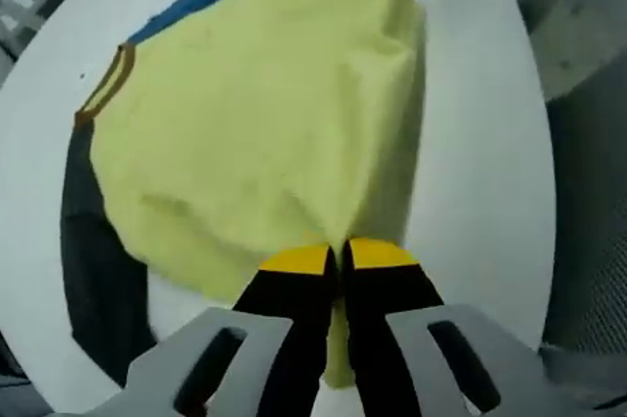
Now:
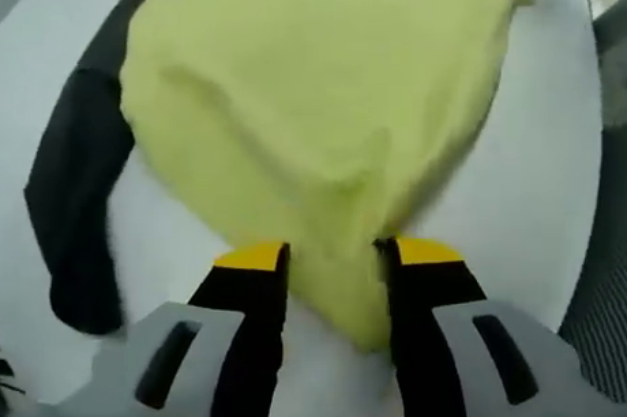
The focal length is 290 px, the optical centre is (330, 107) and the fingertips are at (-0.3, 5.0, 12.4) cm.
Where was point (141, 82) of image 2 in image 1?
[123, 210]
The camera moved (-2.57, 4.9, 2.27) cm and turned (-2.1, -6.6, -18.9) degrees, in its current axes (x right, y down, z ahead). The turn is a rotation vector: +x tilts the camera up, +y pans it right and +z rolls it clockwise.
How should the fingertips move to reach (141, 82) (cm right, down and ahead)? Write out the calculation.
Same point in image 1: (123, 210)
Lens distortion: too large to triangulate
Depth by eye ~ 18.4 cm
Right of the camera ~ -14.2 cm
Down from the camera ~ -1.9 cm
From the fingertips = (right, down, depth) - fingertips = (-14.2, -1.9, 18.4) - (-0.3, 5.0, 12.4) = (-13.9, -6.9, 6.0) cm
Between the fingers? no
